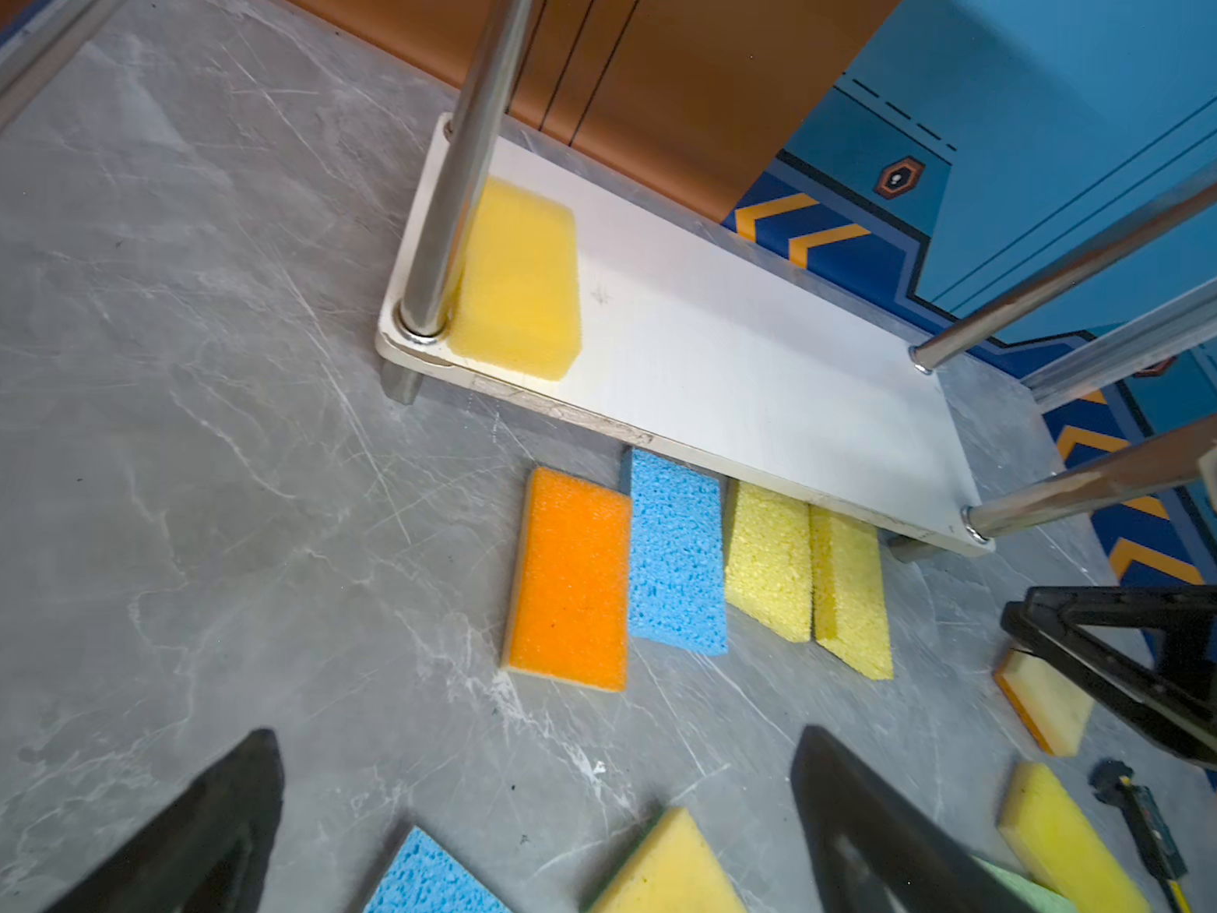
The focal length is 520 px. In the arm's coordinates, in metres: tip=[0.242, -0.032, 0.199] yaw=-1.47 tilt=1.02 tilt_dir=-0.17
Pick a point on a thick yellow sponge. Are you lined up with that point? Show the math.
Thick yellow sponge: pixel (515, 326)
Going straight down, the gripper lands at: (372, 764)
Offset right in the picture ≈ 0.032 m
Offset up in the picture ≈ 0.190 m
Picture right, in the arm's axes = (cos(yaw), sin(yaw)) = (cos(-1.47), sin(-1.47)) = (0.101, -0.995)
Picture up, in the arm's axes = (-sin(yaw), cos(yaw)) = (0.995, 0.101)
Move = offset right * picture right + offset up * picture up = 0.032 * (0.101, -0.995) + 0.190 * (0.995, 0.101) = (0.192, -0.013) m
Target = tip + move = (0.242, -0.032) + (0.192, -0.013) = (0.434, -0.045) m
Length of the move = sqrt(0.192^2 + (-0.013)^2) = 0.192 m
Lined up (within 0.02 m)? 0.192 >= 0.02, so no
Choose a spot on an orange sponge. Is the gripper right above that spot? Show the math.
Orange sponge: pixel (567, 618)
Going straight down, the gripper lands at: (372, 764)
Offset right in the picture ≈ 0.093 m
Offset up in the picture ≈ 0.068 m
Picture right, in the arm's axes = (cos(yaw), sin(yaw)) = (cos(-1.47), sin(-1.47)) = (0.101, -0.995)
Picture up, in the arm's axes = (-sin(yaw), cos(yaw)) = (0.995, 0.101)
Move = offset right * picture right + offset up * picture up = 0.093 * (0.101, -0.995) + 0.068 * (0.995, 0.101) = (0.077, -0.086) m
Target = tip + move = (0.242, -0.032) + (0.077, -0.086) = (0.319, -0.118) m
Length of the move = sqrt(0.077^2 + (-0.086)^2) = 0.115 m
Lined up (within 0.02 m)? 0.115 >= 0.02, so no
